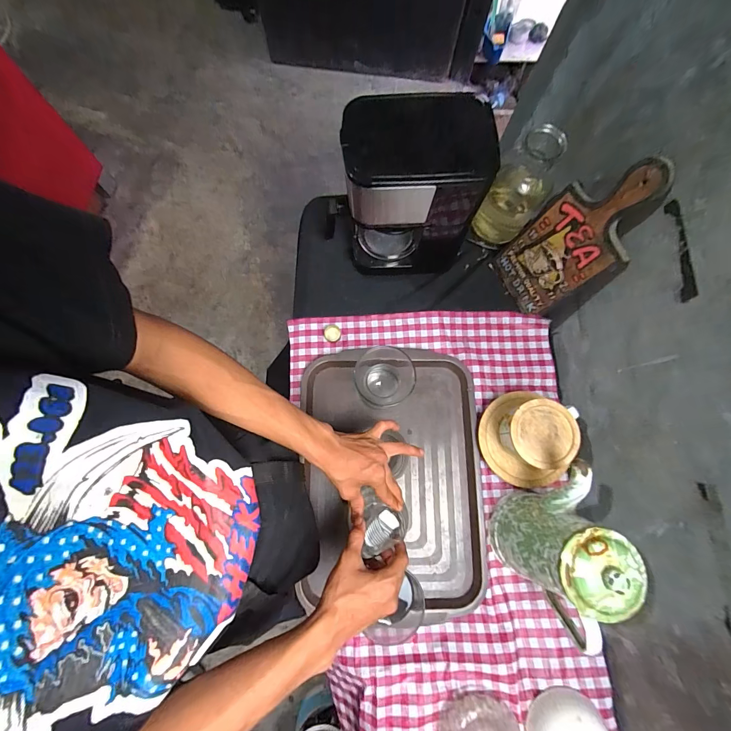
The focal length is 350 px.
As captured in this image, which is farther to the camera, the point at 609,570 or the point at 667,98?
the point at 667,98

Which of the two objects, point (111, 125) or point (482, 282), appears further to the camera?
point (111, 125)

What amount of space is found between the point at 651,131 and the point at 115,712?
2.611 feet

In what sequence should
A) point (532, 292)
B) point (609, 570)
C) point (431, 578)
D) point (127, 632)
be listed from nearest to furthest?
1. point (127, 632)
2. point (609, 570)
3. point (431, 578)
4. point (532, 292)

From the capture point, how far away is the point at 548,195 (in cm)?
57.0

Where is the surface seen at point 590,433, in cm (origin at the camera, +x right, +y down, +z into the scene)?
(36.5, 11.1, 56.1)

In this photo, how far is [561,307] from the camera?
58.2 cm

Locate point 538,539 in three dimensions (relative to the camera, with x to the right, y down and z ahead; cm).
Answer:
(22.5, 22.6, 44.9)

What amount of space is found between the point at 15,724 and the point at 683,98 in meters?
0.78

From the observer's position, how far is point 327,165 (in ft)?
4.92

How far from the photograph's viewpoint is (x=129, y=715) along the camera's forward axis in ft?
0.84

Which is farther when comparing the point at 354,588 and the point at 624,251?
the point at 624,251

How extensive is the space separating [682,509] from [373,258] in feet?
1.81

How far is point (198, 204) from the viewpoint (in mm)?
1410

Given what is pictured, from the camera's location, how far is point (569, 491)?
0.44m

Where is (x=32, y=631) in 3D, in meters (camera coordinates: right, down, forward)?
(-0.186, 0.148, 0.193)

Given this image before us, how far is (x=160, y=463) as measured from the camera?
288 mm

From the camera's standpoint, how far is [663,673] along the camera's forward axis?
0.43 meters

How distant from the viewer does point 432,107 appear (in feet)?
1.50

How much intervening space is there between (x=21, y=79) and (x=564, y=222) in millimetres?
1340

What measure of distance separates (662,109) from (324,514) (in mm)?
732

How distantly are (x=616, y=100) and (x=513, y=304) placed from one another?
0.32 metres

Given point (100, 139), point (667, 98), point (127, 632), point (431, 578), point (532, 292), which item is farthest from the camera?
point (100, 139)
